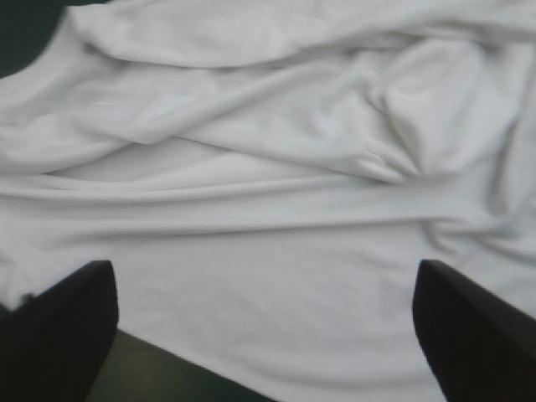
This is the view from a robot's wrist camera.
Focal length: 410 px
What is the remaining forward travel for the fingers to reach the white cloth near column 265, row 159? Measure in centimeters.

approximately 20.9 centimeters

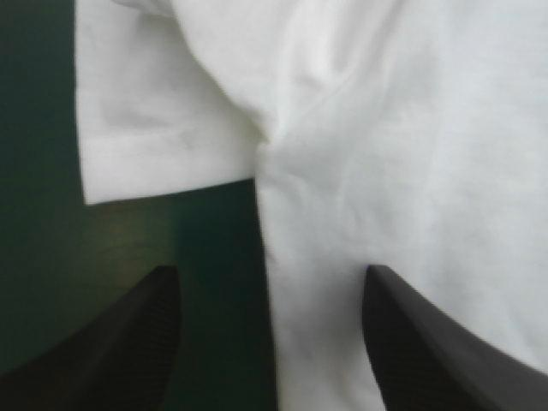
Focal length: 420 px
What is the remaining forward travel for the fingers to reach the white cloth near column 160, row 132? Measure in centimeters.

approximately 2.3 centimeters

